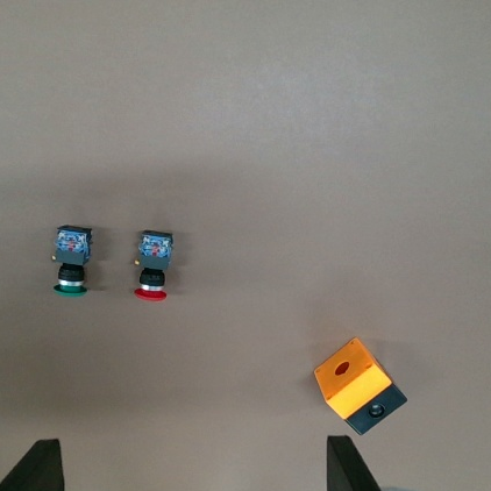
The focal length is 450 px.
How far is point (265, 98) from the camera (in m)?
0.488
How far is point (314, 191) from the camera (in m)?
0.520
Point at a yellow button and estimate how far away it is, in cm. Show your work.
Position in the image: (350, 378)
Endpoints: (325, 398), (374, 359)
Size in pixels = √((374 - 325)² + (398 - 359)²) = 63 px
Real size ≈ 7.3 cm
Distance from the camera = focal length × real size / size in pixels = 450 × 7.3 / 63 = 52.1 cm
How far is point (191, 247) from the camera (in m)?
0.539
